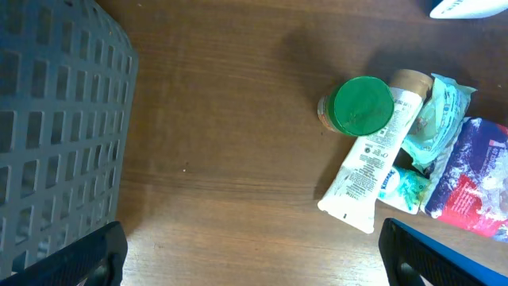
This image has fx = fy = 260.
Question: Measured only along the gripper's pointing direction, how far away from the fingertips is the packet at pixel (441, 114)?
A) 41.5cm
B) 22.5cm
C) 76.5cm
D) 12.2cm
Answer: B) 22.5cm

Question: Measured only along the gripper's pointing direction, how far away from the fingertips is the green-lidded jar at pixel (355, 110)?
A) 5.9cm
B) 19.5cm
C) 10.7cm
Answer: B) 19.5cm

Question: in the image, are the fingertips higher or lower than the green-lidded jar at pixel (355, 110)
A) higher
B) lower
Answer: B) lower

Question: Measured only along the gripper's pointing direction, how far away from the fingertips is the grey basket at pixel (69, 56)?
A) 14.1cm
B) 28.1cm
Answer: A) 14.1cm

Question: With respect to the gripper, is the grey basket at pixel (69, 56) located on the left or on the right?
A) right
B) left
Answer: B) left

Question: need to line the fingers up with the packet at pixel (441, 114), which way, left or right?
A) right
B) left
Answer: A) right

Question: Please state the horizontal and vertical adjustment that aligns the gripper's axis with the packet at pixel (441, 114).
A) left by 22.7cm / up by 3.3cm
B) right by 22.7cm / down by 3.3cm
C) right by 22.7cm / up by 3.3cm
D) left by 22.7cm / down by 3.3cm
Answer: B) right by 22.7cm / down by 3.3cm

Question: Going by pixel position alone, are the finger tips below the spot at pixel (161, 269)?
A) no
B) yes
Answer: A) no

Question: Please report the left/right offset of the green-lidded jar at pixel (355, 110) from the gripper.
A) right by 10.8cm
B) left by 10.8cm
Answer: A) right by 10.8cm

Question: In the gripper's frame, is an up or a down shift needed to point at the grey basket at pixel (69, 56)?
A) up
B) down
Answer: A) up

